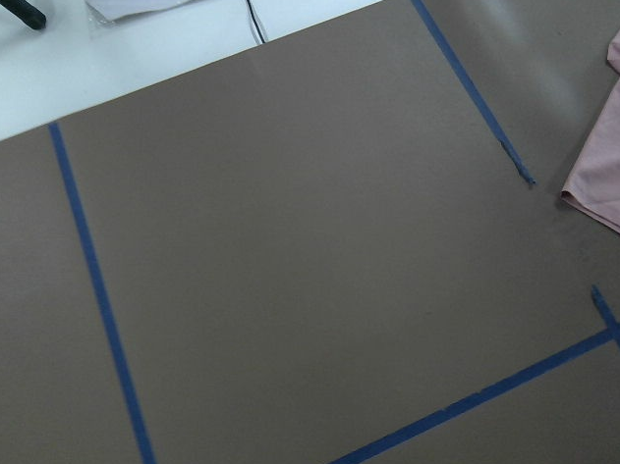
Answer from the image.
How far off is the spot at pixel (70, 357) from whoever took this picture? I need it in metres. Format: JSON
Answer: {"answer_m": 0.39}
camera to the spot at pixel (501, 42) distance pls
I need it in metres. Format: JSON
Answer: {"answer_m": 0.48}
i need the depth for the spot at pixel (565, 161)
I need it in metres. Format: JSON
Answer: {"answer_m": 0.44}
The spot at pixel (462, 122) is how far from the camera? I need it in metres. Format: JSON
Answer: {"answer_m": 0.46}
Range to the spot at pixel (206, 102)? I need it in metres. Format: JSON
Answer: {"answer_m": 0.46}
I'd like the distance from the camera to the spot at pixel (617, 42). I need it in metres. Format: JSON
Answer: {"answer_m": 0.48}
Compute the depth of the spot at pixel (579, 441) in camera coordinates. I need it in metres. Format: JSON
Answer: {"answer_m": 0.37}
